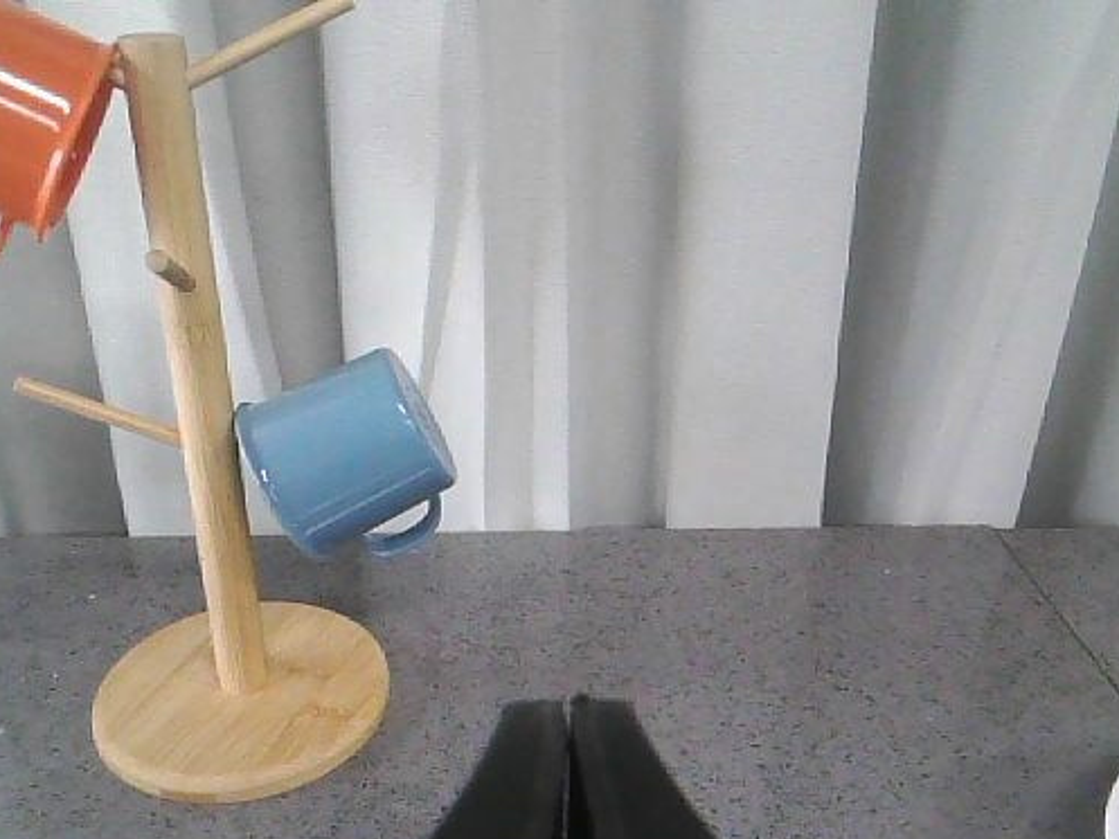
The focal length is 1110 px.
What's the camera's distance to the cup at (x=347, y=450) (centimeters)? Round it. Say it as you would aloud.
Answer:
Forty-five centimetres
Find the true width of the cup at (x=347, y=450). In centimeters, please. Round it. Say it as you would aloud.
Answer:
Eight centimetres
